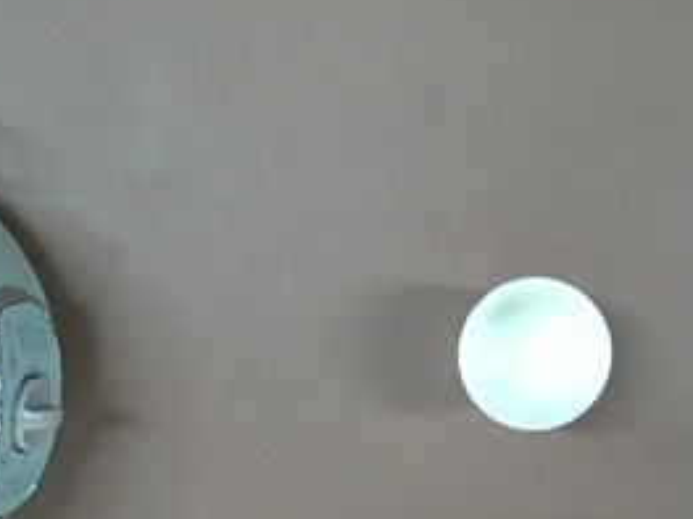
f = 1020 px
Along the camera's viewing axis, pixel (594, 119) is 23 in out.
The vector from pixel (241, 428) to pixel (338, 14) has a length of 10 in.
The distance separating pixel (249, 140) and pixel (135, 164) is roughly 3 in.
The distance between the camera and pixel (591, 80) comes out to 23 in.
Pixel (338, 14) appears at a camera distance of 24 in.
From the lens, pixel (306, 396) is about 24 in away.
The direct distance between pixel (594, 119) and pixel (306, 396) works out to 9 in.
